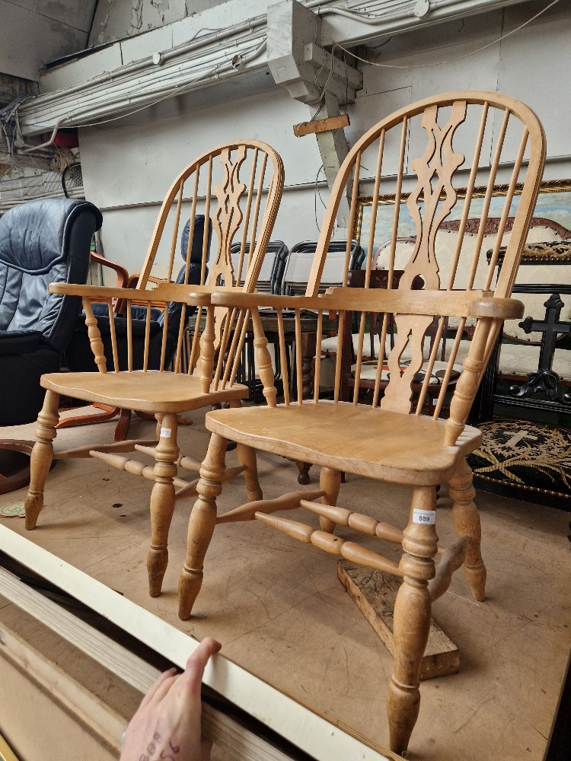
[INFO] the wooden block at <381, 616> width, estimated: 11 centimeters
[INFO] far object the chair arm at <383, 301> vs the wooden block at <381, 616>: the chair arm
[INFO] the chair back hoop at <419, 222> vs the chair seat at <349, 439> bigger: the chair back hoop
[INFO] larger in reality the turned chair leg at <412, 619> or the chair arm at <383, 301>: the chair arm
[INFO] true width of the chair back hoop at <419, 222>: 41 centimeters
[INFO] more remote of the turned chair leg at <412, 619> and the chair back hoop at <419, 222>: the chair back hoop
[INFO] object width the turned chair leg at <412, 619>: 5 centimeters
